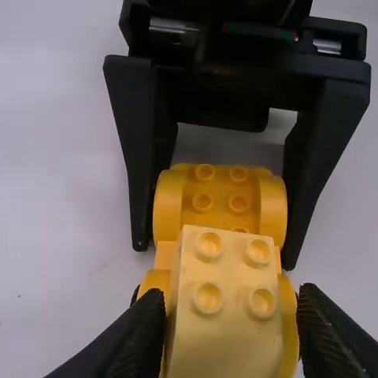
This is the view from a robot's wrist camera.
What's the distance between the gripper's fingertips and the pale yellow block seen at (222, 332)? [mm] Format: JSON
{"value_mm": 10}
